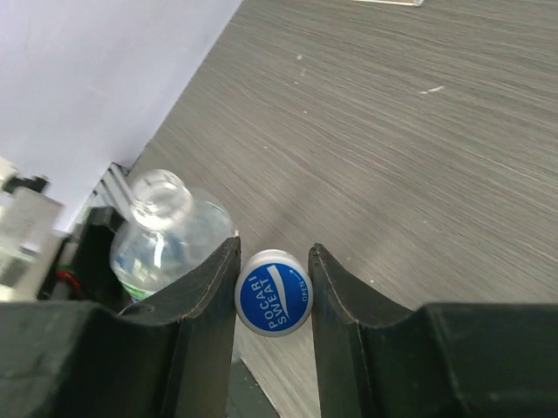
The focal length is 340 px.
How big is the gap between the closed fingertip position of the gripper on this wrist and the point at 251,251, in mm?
293

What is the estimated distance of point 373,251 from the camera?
34.9cm

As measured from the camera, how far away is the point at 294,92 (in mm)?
476

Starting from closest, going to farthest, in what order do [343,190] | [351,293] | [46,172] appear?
[351,293] < [343,190] < [46,172]

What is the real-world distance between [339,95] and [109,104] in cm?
45.7

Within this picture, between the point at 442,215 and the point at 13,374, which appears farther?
the point at 442,215

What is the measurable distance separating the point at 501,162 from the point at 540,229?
0.067 meters

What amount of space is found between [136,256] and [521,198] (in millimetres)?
306

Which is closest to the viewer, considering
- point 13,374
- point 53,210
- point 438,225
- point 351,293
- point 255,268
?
point 13,374

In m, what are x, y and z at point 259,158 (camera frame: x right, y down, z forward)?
(-0.029, -0.069, 0.477)

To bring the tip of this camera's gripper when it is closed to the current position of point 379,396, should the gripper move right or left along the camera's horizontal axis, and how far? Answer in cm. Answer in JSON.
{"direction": "right", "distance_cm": 1.9}

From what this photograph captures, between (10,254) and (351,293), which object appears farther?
(10,254)

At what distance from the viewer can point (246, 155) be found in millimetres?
494

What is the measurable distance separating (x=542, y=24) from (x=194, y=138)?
47.2 cm

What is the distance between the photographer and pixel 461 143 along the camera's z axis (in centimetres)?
33.1

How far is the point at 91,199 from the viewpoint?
0.717 m

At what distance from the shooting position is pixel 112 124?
66.8 cm

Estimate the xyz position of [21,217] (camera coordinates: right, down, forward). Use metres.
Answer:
(-0.132, 0.004, 0.172)

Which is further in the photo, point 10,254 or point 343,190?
point 343,190

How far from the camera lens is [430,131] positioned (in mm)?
351

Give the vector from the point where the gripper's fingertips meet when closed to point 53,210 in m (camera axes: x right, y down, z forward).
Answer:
(-0.123, -0.017, 0.038)

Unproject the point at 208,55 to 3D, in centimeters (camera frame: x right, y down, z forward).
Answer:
(-13.2, -28.3, 62.5)

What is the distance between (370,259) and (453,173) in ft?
0.380

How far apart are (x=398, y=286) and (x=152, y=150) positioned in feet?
1.673

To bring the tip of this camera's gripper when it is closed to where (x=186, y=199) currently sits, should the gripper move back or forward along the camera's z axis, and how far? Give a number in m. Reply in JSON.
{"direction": "forward", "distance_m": 0.032}

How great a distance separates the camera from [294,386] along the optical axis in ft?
1.167

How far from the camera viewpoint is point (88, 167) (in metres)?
0.690
